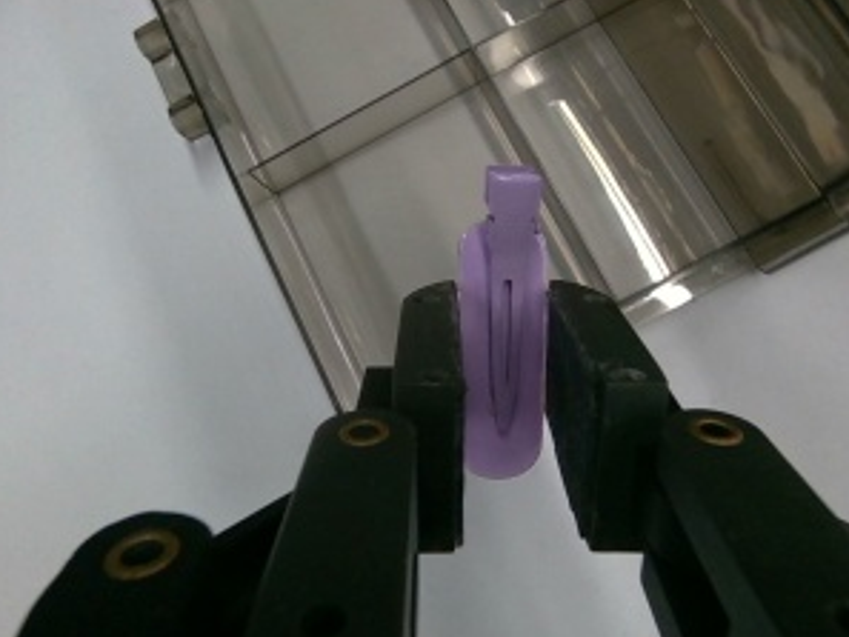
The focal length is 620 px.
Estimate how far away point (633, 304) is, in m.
0.155
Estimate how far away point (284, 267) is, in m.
0.167
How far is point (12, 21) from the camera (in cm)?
18.7
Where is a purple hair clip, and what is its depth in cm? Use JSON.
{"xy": [501, 375], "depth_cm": 9.3}
